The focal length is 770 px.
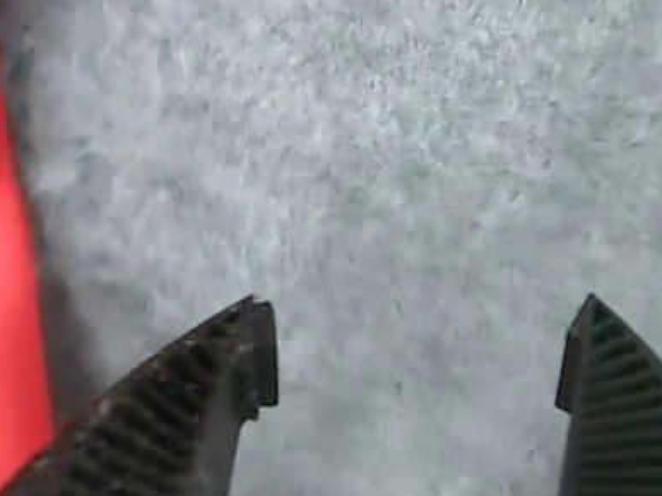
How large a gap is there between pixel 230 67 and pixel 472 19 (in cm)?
5.8

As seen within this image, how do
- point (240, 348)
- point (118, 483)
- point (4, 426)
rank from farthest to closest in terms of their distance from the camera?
point (4, 426)
point (240, 348)
point (118, 483)

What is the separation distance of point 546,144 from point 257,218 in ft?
0.237

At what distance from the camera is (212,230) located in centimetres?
16.7

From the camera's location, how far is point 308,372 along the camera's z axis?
0.572ft

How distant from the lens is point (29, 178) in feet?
0.517

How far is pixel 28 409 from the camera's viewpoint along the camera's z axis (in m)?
0.148

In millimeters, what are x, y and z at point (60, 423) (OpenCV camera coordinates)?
(-56, 36, 163)

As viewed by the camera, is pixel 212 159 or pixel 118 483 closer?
pixel 118 483

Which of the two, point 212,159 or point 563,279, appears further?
point 563,279

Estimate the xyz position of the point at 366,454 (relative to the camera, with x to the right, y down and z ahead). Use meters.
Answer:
(0.008, 0.047, 0.179)

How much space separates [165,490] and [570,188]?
13.1 cm

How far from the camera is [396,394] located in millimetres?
180

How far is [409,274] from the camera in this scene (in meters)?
0.179

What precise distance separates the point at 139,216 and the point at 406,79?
2.63 inches

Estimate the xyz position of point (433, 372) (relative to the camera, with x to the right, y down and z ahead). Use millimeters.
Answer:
(24, 29, 182)

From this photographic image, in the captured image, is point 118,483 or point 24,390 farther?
point 24,390

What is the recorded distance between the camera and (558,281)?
0.189 m

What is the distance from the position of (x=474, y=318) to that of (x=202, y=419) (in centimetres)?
9.6

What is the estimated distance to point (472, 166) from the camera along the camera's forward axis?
0.596 ft

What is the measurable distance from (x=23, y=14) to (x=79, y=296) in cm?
5.9

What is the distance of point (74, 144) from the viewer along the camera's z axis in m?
0.159

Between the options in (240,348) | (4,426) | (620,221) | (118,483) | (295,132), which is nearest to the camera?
(118,483)
